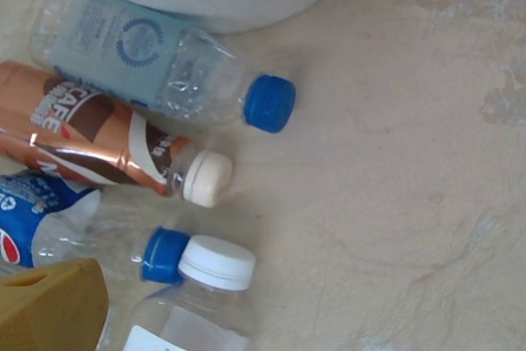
Input: What's the span of the white cap at <213, 262> along its longest direction?
Output: 3.9 cm end to end.
Input: Looking at the picture, what's the actual width of the blue-capped bottle at <145, 56>?
Output: I'd put it at 5.4 cm.
Input: Compared to 4 cm, is the white cap at <213, 262> wider? (Y/N)
Output: N.
Input: the depth at the white cap at <213, 262>?
Output: About 24.5 cm from the camera.
Input: Estimate the actual length of the blue-capped bottle at <145, 56>.
Output: 16.3 cm.
Input: Need depth of the blue-capped bottle at <145, 56> from the camera.
Output: I'd say 25.8 cm.
